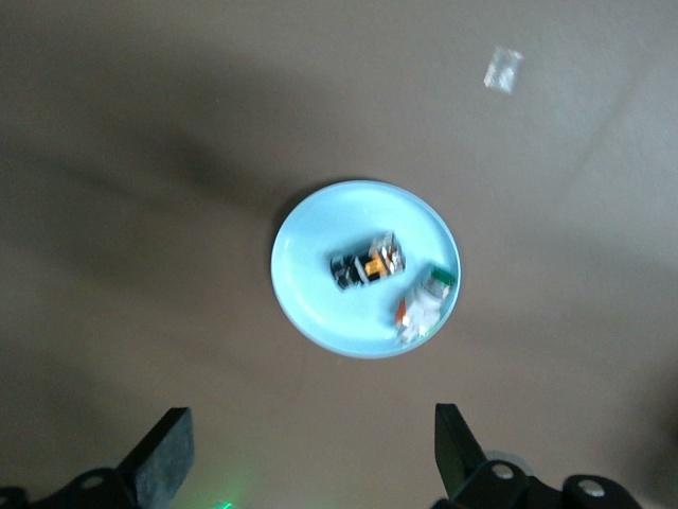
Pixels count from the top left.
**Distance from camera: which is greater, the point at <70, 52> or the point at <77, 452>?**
It's the point at <77, 452>.

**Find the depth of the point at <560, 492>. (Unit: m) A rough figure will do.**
Around 0.10 meters.

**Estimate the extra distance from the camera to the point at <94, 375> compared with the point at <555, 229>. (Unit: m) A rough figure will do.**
The gap is 0.15 meters.

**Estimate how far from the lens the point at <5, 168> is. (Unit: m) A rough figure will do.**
0.43 meters, roughly.

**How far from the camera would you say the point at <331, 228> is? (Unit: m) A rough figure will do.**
Depth: 0.40 meters.

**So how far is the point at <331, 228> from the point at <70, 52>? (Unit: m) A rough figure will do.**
They're about 0.29 meters apart.

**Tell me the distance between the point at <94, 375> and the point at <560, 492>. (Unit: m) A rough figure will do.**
Approximately 0.57 meters.

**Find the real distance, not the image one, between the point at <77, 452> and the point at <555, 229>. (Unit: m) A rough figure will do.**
It comes to 0.69 meters.

